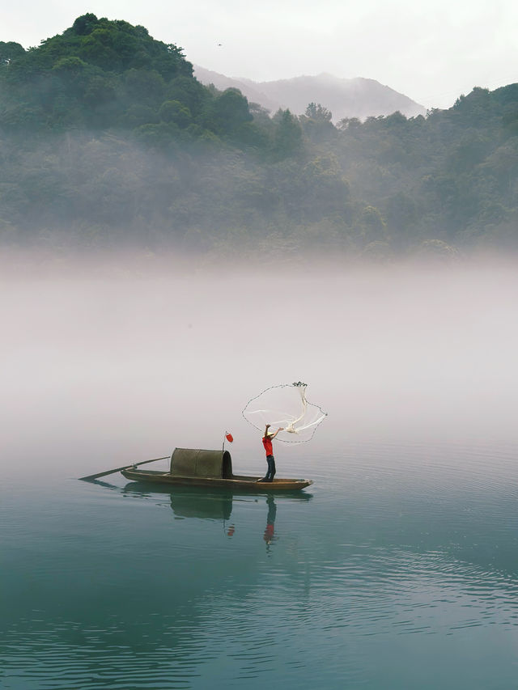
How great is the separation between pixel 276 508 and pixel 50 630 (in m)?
19.6

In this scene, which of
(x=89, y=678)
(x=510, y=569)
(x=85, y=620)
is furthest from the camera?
(x=510, y=569)

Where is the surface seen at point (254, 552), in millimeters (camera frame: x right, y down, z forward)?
(-208, 9663, 35250)

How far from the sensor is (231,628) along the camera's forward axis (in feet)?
85.4

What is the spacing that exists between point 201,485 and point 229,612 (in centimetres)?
1866

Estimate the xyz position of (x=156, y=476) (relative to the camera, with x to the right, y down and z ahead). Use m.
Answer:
(-6.42, 8.22, 47.38)

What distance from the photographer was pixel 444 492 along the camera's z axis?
48188 mm

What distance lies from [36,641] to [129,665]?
3.78 meters

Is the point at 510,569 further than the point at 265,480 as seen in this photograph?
No

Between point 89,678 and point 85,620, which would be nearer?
point 89,678

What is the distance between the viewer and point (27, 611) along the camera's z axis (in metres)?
27.6

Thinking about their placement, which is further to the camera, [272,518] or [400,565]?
[272,518]

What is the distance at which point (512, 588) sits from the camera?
29703 mm

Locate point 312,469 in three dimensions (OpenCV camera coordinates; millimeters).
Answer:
(3868, 9095, 55156)

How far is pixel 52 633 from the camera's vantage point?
25.6 meters

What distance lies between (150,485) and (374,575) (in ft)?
68.1

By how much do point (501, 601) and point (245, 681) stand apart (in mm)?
11212

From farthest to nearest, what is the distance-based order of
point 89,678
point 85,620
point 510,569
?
point 510,569
point 85,620
point 89,678

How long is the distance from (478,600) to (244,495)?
20.2 metres

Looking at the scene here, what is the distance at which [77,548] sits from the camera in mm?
35281

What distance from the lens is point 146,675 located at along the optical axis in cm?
2267

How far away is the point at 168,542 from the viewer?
36.5 metres

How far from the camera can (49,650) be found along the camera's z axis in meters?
24.3
